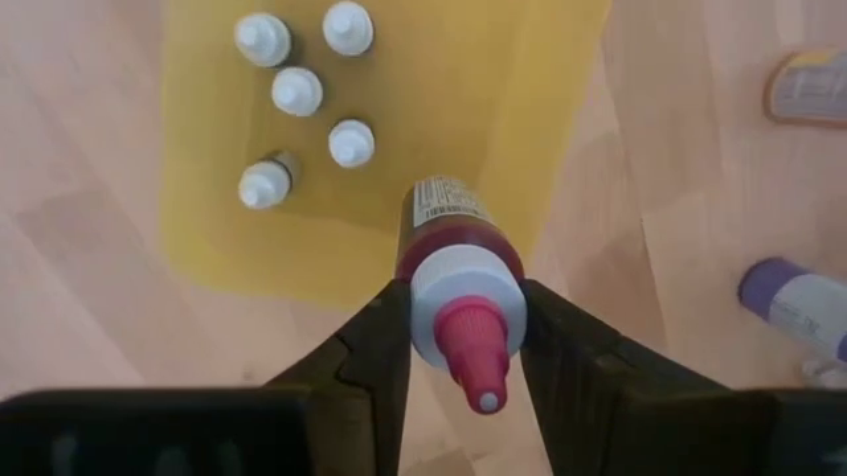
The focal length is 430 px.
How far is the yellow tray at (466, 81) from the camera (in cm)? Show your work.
Physical size ≈ 18.4 cm
Edge pixels: (166, 154), (563, 154)
Size in pixels = 563 - 166 = 397 px
Distance = focal length · physical size / size in pixels = 430 · 18.4 / 397 = 19.9 cm
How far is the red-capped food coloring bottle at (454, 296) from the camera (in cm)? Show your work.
Physical size ≈ 2.2 cm
Edge pixels: (412, 307), (517, 281)
Size in pixels = √((517 - 412)² + (307 - 281)²) = 108 px
Distance = focal length · physical size / size in pixels = 430 · 2.2 / 108 = 8.8 cm
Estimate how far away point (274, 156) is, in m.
0.193
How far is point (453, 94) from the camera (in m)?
0.193
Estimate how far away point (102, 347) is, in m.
0.220
